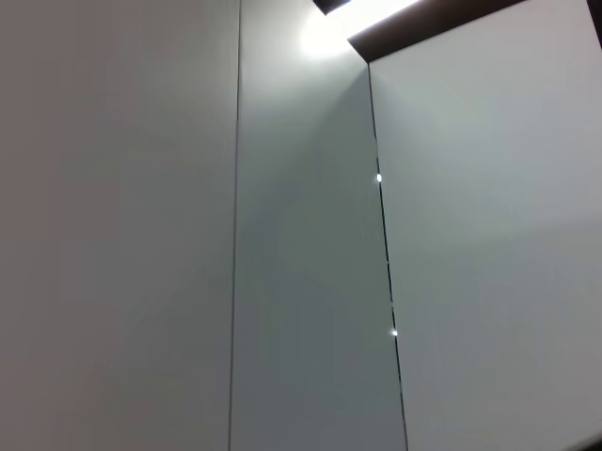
Depth check: is point (112,318) in front of the grey panelled wall at (301,283) from the camera's point of view? Write 1 for yes and 0 for no. 1
Tell me if point (197,309) is farther away than point (23,402). Write 1 for yes and 0 for no. 1
Let me know the depth of point (438,287). (in m) 0.962 metres
